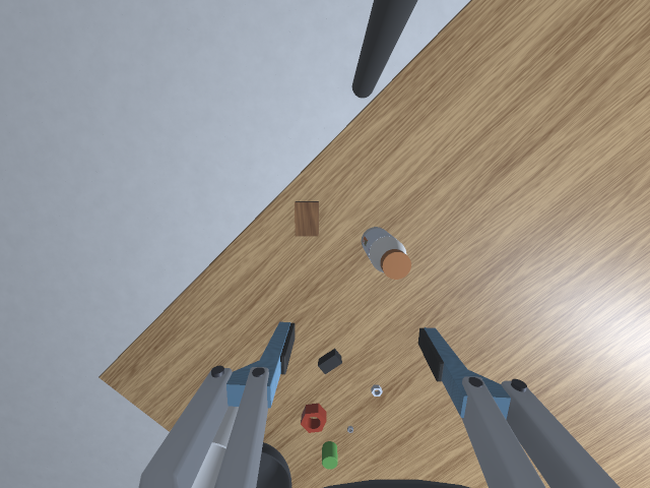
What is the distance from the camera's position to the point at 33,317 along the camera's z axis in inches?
52.83

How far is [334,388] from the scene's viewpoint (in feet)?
1.519

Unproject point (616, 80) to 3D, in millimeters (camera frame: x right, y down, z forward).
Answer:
(387, -216, 358)

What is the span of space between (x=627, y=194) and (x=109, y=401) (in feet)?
6.938

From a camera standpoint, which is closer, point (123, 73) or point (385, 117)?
point (385, 117)

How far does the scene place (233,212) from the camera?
4.015ft

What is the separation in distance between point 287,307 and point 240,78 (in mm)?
1068

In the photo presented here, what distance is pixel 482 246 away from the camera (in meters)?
0.408

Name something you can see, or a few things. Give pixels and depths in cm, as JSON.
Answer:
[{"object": "block", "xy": [307, 219], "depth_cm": 38.2}, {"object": "nut", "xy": [376, 392], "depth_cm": 46.0}, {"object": "cylinder", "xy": [329, 455], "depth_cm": 46.0}, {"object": "bottle", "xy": [386, 253], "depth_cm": 28.6}]

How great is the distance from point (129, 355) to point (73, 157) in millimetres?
1196

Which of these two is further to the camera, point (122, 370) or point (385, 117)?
point (122, 370)

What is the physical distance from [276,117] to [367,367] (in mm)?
1043

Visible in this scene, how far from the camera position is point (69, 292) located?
1311 mm

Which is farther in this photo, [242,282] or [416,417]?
[416,417]

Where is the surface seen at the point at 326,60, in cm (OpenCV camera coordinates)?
(0.6, -73.9, 108.9)

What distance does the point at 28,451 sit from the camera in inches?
59.86

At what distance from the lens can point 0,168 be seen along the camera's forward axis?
46.75 inches

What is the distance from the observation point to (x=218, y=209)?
122.1 centimetres
